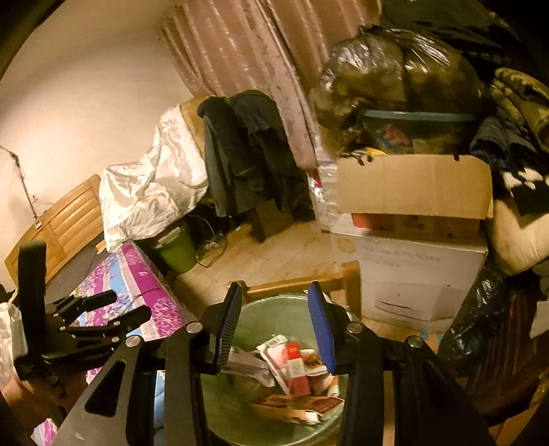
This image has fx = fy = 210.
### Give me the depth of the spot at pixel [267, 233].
About 1560 millimeters.

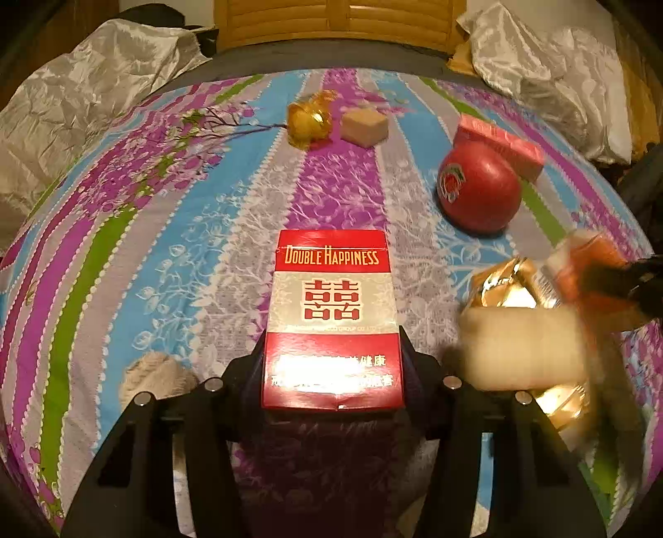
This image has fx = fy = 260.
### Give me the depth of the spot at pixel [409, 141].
About 273 millimeters.

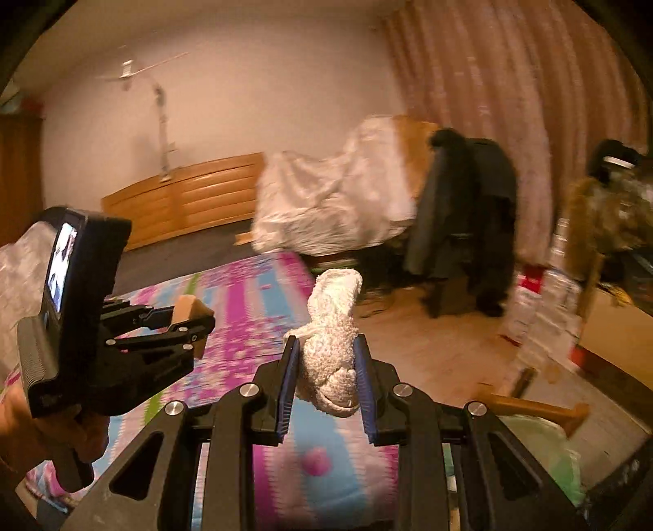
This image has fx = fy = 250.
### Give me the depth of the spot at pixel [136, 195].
About 1524 millimeters.

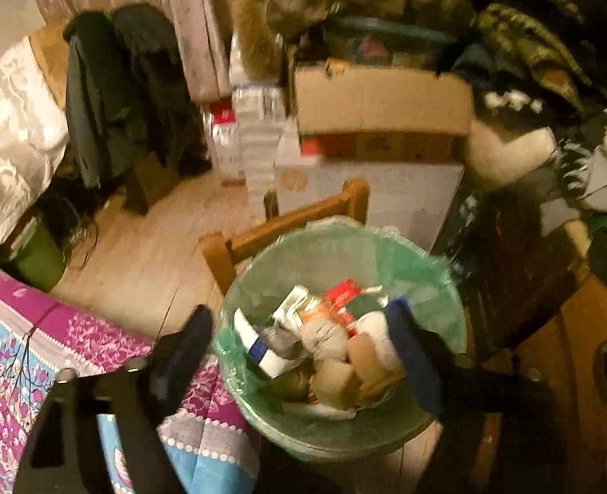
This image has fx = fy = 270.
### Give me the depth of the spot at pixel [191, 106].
About 993 millimeters.

